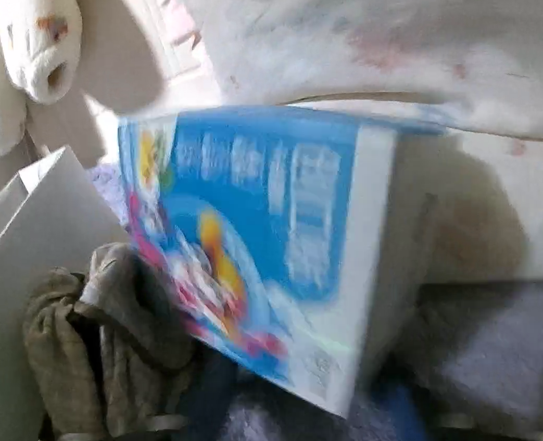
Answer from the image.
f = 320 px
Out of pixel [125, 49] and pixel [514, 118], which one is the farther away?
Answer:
pixel [125, 49]
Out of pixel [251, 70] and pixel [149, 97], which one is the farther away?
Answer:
pixel [149, 97]
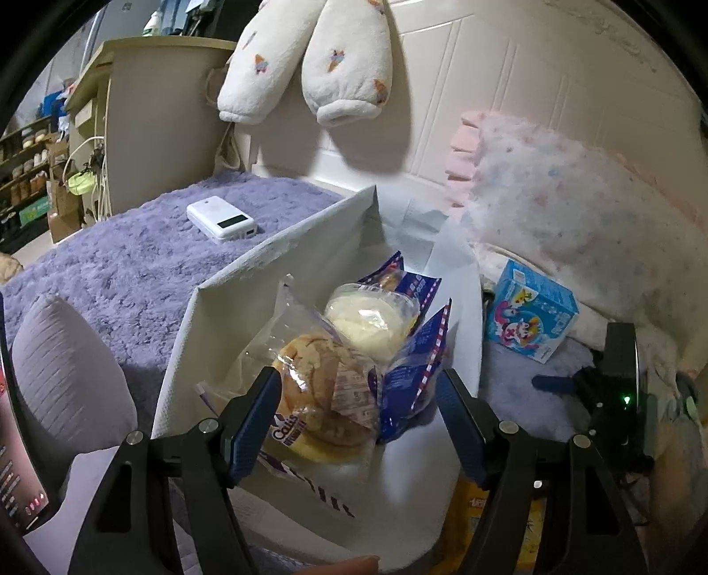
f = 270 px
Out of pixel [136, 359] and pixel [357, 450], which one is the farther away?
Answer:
pixel [136, 359]
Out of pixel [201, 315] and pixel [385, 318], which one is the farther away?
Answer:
pixel [385, 318]
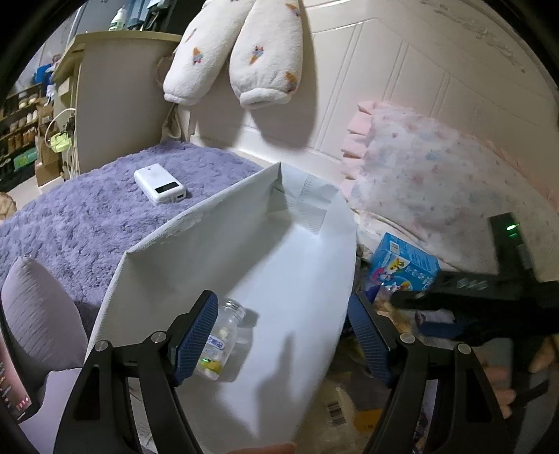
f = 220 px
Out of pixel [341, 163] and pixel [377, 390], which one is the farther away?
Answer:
pixel [341, 163]
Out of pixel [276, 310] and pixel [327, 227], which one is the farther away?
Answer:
pixel [327, 227]
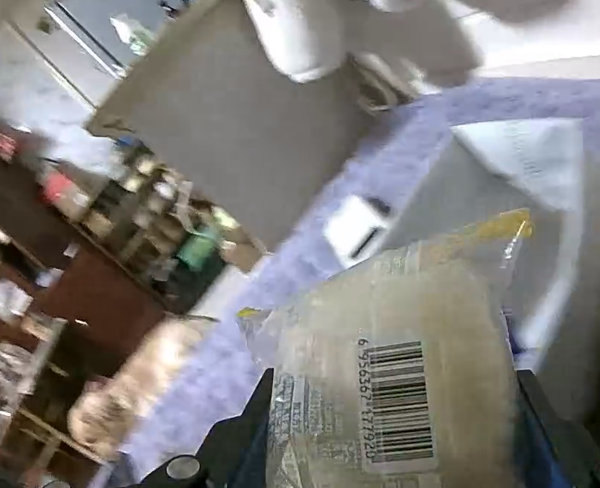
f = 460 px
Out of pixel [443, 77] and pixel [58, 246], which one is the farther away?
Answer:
pixel [58, 246]
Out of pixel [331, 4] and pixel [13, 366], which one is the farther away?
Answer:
pixel [13, 366]
